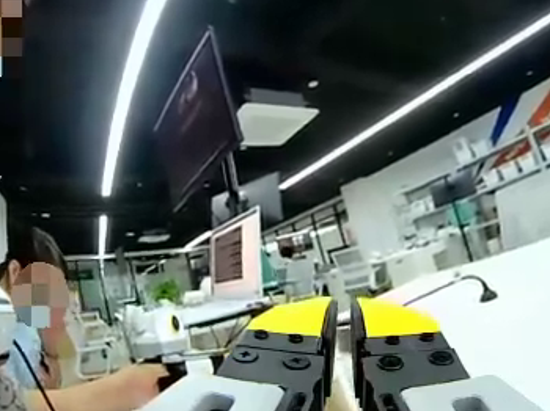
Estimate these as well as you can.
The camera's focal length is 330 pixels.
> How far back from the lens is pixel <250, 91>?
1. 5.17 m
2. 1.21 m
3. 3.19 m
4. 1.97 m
3.
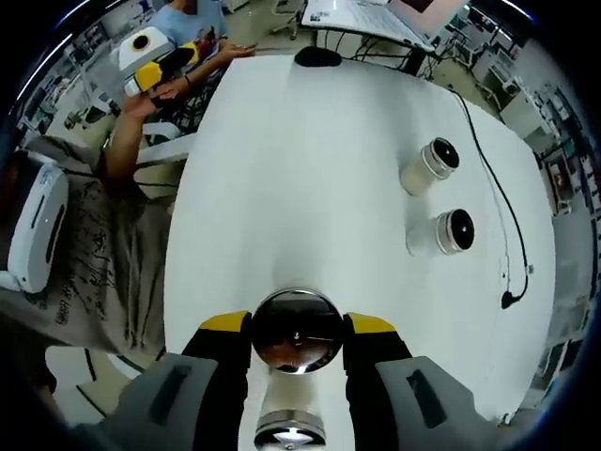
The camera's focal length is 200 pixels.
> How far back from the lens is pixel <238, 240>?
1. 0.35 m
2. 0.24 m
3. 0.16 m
2.
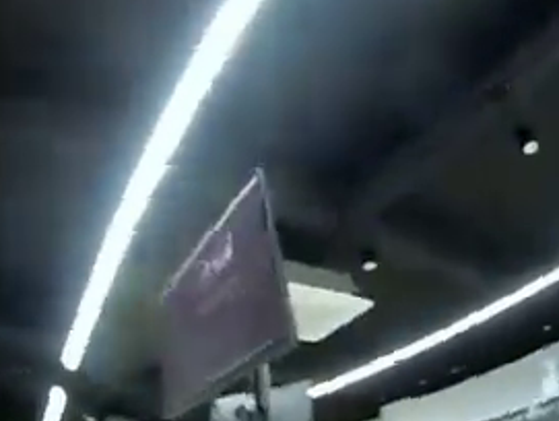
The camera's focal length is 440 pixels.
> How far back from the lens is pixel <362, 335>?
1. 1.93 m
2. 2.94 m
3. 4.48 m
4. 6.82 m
3.
